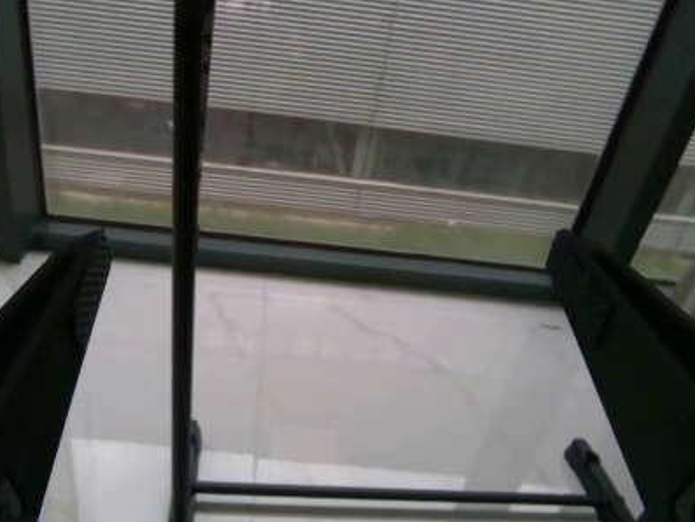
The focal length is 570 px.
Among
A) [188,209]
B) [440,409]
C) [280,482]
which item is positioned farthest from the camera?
[440,409]

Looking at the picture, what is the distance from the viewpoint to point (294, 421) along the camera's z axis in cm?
104.9

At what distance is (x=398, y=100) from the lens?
53.67 inches

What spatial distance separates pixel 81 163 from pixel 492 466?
1.128 m

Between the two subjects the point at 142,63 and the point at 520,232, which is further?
the point at 520,232

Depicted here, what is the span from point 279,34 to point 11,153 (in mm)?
641

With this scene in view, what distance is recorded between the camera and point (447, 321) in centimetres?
142.3

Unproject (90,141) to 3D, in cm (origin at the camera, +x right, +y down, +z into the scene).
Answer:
(-61.9, -28.9, 131.4)

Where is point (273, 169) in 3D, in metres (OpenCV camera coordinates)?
(-0.185, -0.227, 1.407)

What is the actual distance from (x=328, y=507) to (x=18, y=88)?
3.431 ft

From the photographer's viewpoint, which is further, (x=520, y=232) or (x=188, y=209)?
(x=520, y=232)

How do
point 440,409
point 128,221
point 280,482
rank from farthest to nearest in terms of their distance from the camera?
point 128,221 > point 440,409 > point 280,482

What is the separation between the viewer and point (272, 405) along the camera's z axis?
1.066m

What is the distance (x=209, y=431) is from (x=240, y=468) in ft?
0.303

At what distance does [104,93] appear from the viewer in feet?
4.146

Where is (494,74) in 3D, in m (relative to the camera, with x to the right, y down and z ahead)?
(0.332, -0.429, 1.365)

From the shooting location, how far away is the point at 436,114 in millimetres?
1393

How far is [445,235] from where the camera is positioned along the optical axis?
155.8 centimetres

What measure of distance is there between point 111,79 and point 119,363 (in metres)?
0.650

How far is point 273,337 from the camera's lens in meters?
1.237

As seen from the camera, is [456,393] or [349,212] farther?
[349,212]

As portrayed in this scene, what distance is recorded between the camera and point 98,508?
799 millimetres

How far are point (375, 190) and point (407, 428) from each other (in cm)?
62.1
